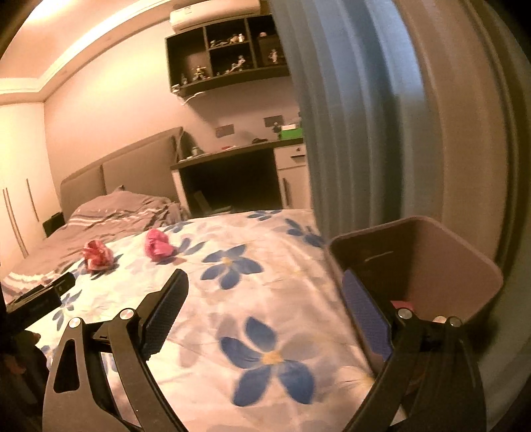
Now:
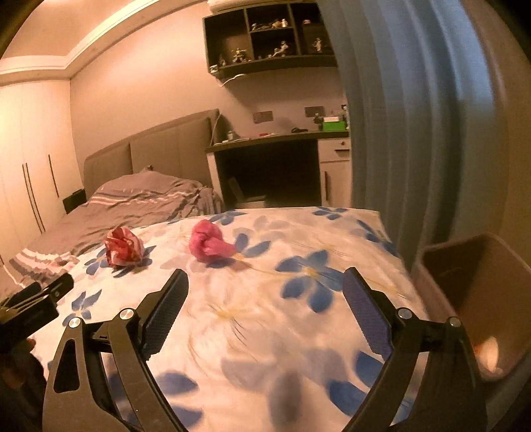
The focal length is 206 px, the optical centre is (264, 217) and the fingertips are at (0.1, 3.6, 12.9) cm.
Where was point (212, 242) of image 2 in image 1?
[158, 245]
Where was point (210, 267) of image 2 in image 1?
[159, 264]
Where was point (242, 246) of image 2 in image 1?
[185, 247]
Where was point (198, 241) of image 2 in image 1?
[149, 245]
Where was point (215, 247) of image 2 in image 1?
[161, 248]
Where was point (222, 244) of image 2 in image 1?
[167, 246]
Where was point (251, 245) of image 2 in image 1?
[191, 245]
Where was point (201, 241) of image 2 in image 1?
[151, 245]
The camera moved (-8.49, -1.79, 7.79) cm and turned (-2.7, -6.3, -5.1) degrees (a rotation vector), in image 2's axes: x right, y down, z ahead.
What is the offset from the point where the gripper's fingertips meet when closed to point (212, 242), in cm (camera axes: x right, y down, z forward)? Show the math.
Same point in image 1: (158, 245)
Lens distortion: too large to triangulate
Estimated depth ≈ 29.2 cm
Right of the camera ≈ -7.7 cm
Down from the camera ≈ 3.6 cm
Offset = (right, down, depth) - fingertips = (-7.7, 3.6, 29.2) - (0.1, 3.6, 12.9) = (-7.8, 0.0, 16.3) cm
Between the fingers? no
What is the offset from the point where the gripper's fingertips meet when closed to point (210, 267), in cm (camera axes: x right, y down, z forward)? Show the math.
Same point in image 1: (159, 264)
Lens distortion: too large to triangulate
Estimated depth ≈ 28.1 cm
Right of the camera ≈ -7.7 cm
Down from the camera ≈ 7.1 cm
Offset = (right, down, depth) - fingertips = (-7.7, 7.1, 28.1) - (0.1, 3.6, 12.9) = (-7.8, 3.5, 15.2) cm
Between the fingers? no
